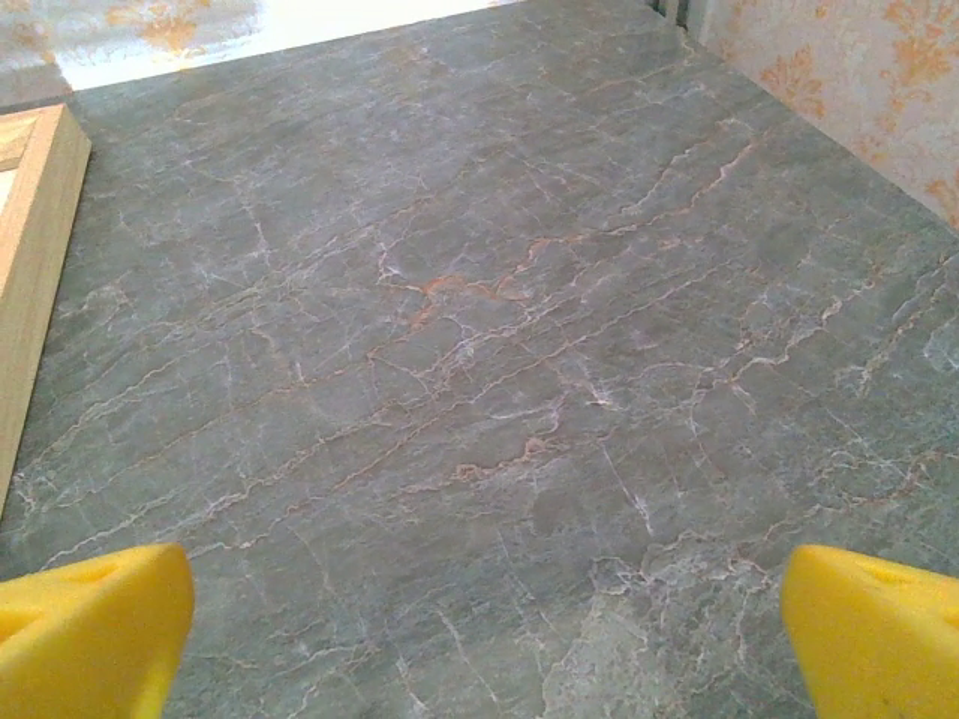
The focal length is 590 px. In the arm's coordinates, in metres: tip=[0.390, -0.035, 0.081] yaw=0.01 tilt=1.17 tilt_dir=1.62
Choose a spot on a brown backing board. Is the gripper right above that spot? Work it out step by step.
Brown backing board: pixel (45, 146)
Going straight down, the gripper lands at: (512, 674)
Offset right in the image ≈ -0.212 m
Offset up in the image ≈ 0.218 m
Image right, in the arm's axes = (cos(yaw), sin(yaw)) = (cos(0.01), sin(0.01)) = (1.000, 0.010)
Image up, in the arm's axes = (-sin(yaw), cos(yaw)) = (-0.010, 1.000)
Move = offset right × image right + offset up × image up = -0.212 × (1.000, 0.010) + 0.218 × (-0.010, 1.000) = (-0.214, 0.216) m
Goal = tip + move = (0.390, -0.035) + (-0.214, 0.216) = (0.176, 0.181) m
Length of the move = √((-0.214)² + 0.216²) = 0.304 m
Lined up (within 0.02 m)? 0.304 ≥ 0.02, so no
